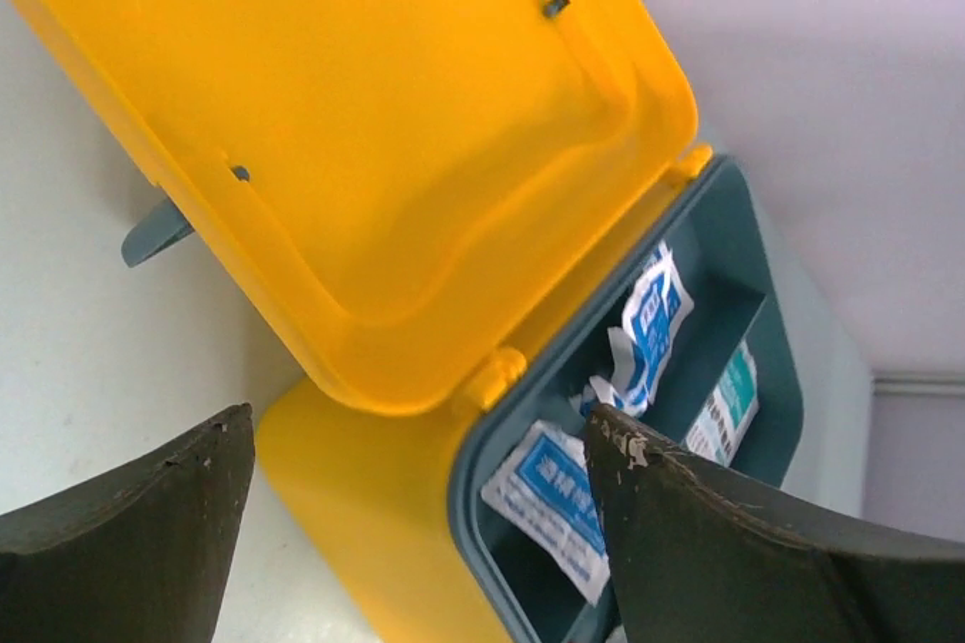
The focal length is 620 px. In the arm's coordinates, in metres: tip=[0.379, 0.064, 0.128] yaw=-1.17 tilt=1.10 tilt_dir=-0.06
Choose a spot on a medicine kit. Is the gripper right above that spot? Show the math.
Medicine kit: pixel (429, 163)
Spot straight below the gripper: (404, 420)
Error right in the image ≈ 0.039 m
Error up in the image ≈ 0.082 m
Image right, in the arm's axes = (cos(yaw), sin(yaw)) = (cos(-1.17), sin(-1.17)) = (0.390, -0.921)
Image up, in the arm's axes = (-sin(yaw), cos(yaw)) = (0.921, 0.390)
Move = error right × image right + error up × image up = 0.039 × (0.390, -0.921) + 0.082 × (0.921, 0.390) = (0.091, -0.004) m
New position = tip + move = (0.379, 0.064) + (0.091, -0.004) = (0.470, 0.060) m
Distance to move = √(0.091² + (-0.004)²) = 0.091 m
Lined up (within 0.02 m)? 0.091 ≥ 0.02, so no
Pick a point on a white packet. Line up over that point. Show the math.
White packet: pixel (538, 488)
Spot straight below the gripper: (404, 420)
Error right in the image ≈ 0.064 m
Error up in the image ≈ -0.026 m
Image right, in the arm's axes = (cos(yaw), sin(yaw)) = (cos(-1.17), sin(-1.17)) = (0.390, -0.921)
Image up, in the arm's axes = (-sin(yaw), cos(yaw)) = (0.921, 0.390)
Move = error right × image right + error up × image up = 0.064 × (0.390, -0.921) + (-0.026) × (0.921, 0.390) = (0.001, -0.069) m
New position = tip + move = (0.379, 0.064) + (0.001, -0.069) = (0.380, -0.005) m
Distance to move = √(0.001² + (-0.069)²) = 0.069 m
Lined up before moving (within 0.02 m)? 0.069 ≥ 0.02, so no
